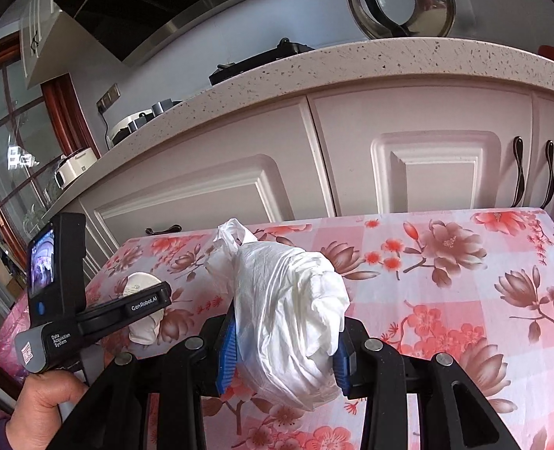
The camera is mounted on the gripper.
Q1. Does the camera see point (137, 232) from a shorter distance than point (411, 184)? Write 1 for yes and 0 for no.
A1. 0

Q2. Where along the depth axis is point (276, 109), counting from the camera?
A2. 261 mm.

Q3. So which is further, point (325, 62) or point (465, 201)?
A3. Point (465, 201).

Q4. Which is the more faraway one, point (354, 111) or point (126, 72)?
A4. Point (126, 72).

